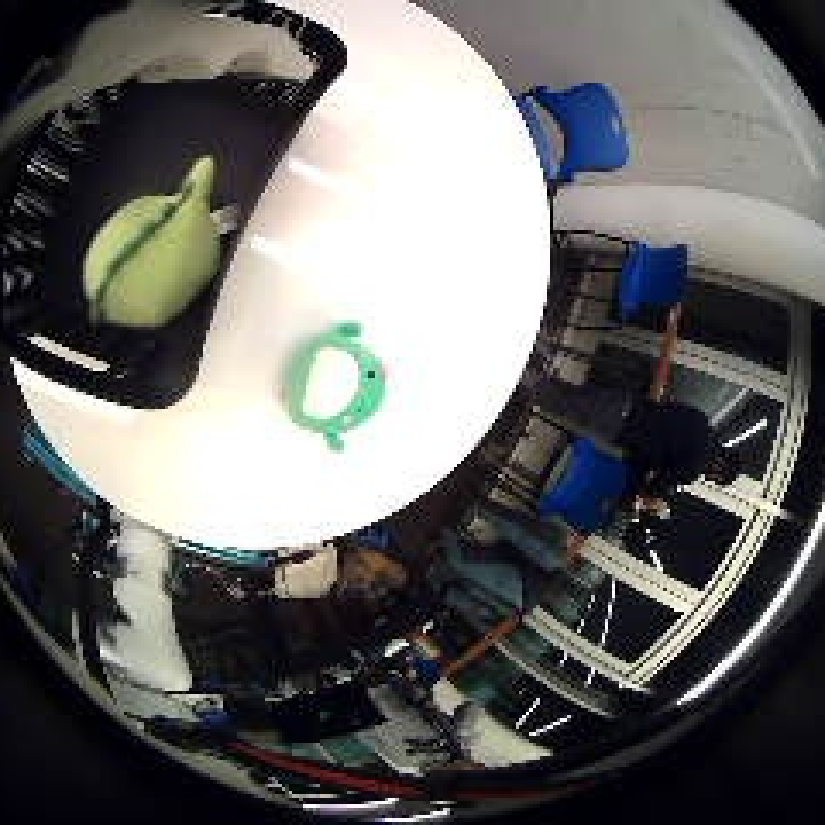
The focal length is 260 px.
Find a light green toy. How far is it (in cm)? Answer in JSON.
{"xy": [369, 393], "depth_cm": 30.3}
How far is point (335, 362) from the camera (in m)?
0.277
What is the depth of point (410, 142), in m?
0.325
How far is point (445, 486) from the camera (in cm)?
184.0
